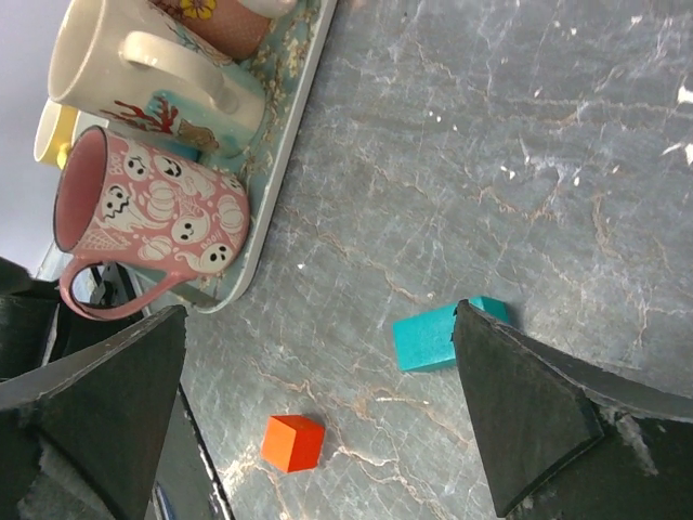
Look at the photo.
point-to-point distance the spot at (586,404)–the patterned tray near (295,120)	31.2 cm
point-to-point distance the spot at (677,190)–the spot at (595,150)	3.8 cm
point-to-point distance the spot at (271,65)–the spot at (592,35)	24.9 cm
point-to-point distance the spot at (437,439)–the spot at (47,371)	19.4 cm
